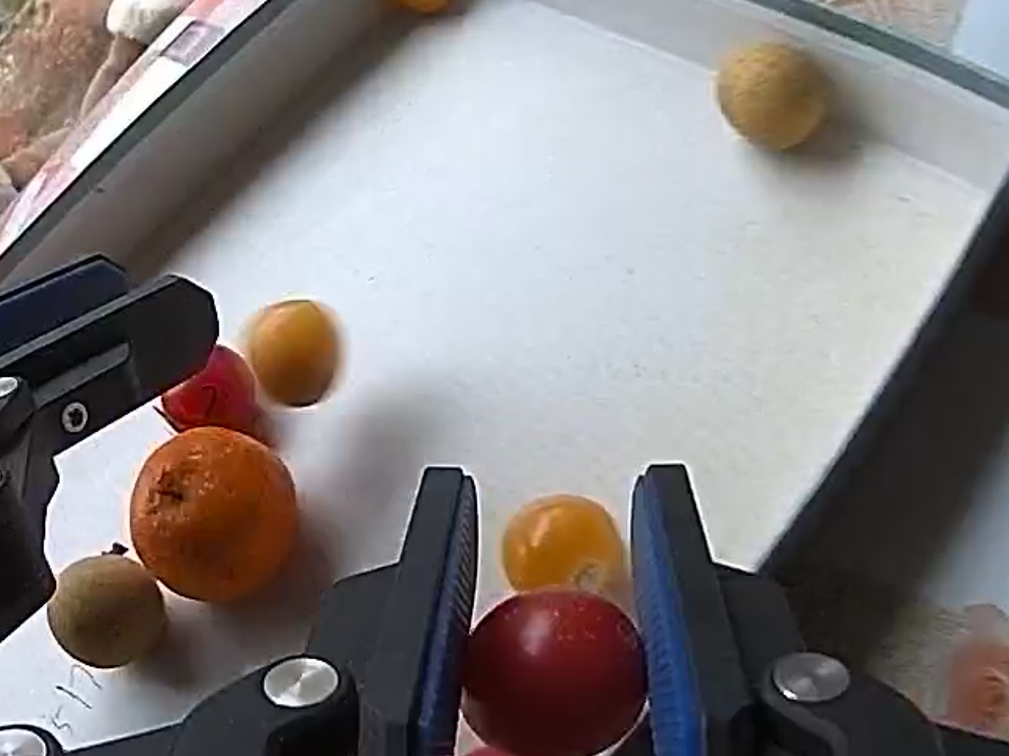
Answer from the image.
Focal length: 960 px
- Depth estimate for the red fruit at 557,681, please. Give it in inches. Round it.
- 4 inches
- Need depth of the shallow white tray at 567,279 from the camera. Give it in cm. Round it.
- 23 centimetres
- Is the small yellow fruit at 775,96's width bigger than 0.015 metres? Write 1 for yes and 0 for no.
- 1
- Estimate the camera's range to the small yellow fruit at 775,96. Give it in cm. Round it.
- 22 centimetres
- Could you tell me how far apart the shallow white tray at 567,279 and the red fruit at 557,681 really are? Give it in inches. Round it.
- 5 inches
